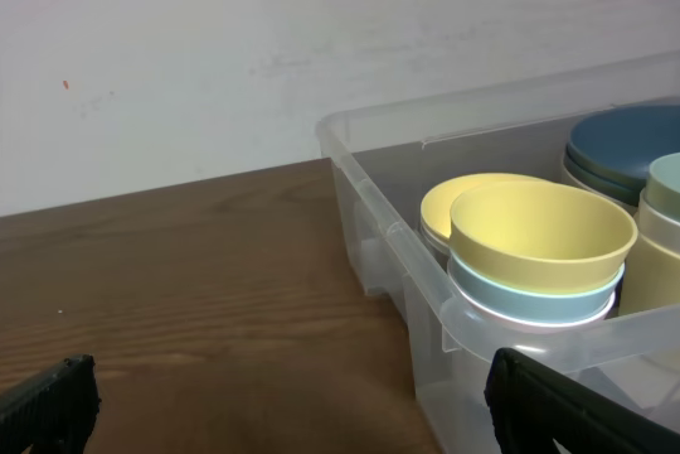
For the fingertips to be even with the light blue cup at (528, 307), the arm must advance 7.6 cm.
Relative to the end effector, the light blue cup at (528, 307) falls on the right.
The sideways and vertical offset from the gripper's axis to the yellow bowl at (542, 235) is 13.4 cm right and 2.3 cm down.
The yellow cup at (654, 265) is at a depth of 22.3 cm.
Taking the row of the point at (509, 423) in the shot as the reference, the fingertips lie above it.
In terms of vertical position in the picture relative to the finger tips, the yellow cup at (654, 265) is further up.
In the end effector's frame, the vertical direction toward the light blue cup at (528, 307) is down.
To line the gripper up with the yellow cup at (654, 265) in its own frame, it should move 20.5 cm right and 4.5 cm down.
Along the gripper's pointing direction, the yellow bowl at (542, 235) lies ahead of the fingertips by 11.6 cm.
